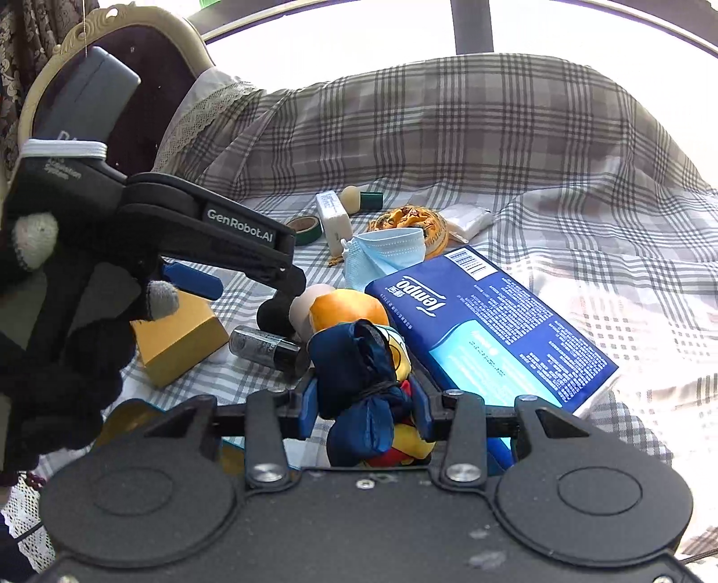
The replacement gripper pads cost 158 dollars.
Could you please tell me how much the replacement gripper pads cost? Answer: 158 dollars
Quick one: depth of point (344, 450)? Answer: 4.2 in.
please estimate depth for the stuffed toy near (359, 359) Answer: 4.9 in.
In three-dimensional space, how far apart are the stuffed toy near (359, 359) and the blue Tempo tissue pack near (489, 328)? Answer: 4.1 in.
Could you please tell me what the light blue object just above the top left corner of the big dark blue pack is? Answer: A disposable face mask
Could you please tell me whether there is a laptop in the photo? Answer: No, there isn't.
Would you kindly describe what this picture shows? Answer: Two black grippers are at work over a plaid cloth scattered with small items, including a blue Tempo tissue pack, a face mask, a yellow box and a colourful soft toy between the jaws of the nearer gripper.
